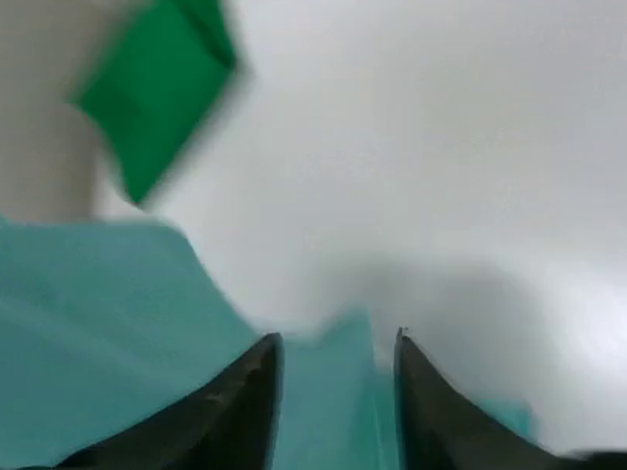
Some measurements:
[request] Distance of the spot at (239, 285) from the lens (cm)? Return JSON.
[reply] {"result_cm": 60.1}
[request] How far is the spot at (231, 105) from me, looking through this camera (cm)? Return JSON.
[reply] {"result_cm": 65.2}
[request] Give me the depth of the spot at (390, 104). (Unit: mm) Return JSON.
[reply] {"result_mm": 502}
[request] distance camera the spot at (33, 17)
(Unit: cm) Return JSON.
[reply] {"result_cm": 84.0}
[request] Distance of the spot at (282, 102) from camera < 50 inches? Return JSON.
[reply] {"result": true}
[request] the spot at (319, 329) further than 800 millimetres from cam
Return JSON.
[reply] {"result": false}
